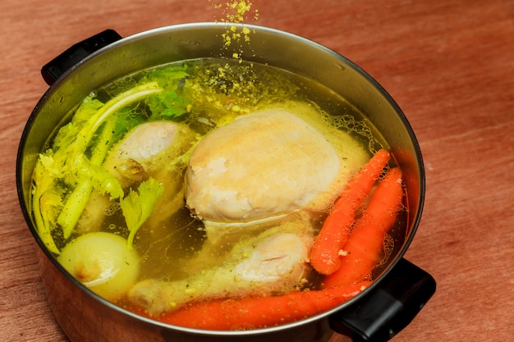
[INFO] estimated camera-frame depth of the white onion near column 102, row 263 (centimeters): 64.5
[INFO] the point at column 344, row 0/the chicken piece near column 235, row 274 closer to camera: chicken piece near column 235, row 274
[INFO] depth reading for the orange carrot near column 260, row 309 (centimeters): 64.0
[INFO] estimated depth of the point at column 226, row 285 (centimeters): 65.5
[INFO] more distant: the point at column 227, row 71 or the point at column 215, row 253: point at column 227, row 71
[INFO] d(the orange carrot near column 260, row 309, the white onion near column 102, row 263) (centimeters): 11.0
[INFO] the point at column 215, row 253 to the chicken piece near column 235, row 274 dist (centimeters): 2.2
